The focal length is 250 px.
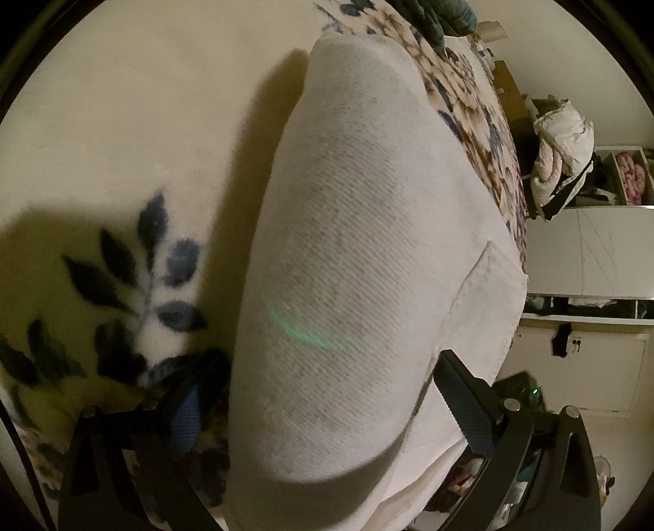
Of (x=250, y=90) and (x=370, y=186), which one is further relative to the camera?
(x=250, y=90)

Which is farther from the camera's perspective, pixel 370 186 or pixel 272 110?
pixel 272 110

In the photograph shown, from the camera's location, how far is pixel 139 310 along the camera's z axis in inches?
2.91

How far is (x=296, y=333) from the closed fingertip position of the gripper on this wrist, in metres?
0.064

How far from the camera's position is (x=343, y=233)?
71mm

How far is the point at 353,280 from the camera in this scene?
0.231ft

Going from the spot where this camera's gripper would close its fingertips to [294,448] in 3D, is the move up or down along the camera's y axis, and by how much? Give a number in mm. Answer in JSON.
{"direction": "down", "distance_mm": 23}

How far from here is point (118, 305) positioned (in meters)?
0.068

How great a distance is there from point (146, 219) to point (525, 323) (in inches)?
126.87

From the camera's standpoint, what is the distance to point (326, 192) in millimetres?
72

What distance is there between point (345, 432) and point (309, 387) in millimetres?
21

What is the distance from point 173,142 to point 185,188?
0.073 ft

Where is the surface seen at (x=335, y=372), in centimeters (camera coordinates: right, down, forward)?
(0.2, 2.8, 7.0)

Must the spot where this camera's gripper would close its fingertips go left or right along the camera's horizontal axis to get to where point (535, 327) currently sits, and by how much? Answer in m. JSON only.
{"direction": "right", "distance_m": 2.382}

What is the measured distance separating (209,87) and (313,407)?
141 mm

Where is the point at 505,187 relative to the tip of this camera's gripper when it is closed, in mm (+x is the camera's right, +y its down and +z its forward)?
(288, -180, 181)

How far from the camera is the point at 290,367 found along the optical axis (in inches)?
2.76

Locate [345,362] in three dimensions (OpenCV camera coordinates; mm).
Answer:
(5, 25, 70)

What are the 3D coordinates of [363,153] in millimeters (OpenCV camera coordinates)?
(11, -39, 72)

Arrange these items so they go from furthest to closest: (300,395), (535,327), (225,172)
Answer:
1. (535,327)
2. (225,172)
3. (300,395)

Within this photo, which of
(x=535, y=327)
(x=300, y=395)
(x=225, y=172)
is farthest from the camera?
(x=535, y=327)

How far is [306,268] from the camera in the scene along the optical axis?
0.233 feet

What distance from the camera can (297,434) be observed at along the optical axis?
6.9 centimetres

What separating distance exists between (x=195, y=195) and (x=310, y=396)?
3.40 inches

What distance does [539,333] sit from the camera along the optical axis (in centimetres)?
207.9

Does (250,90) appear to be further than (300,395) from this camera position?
Yes
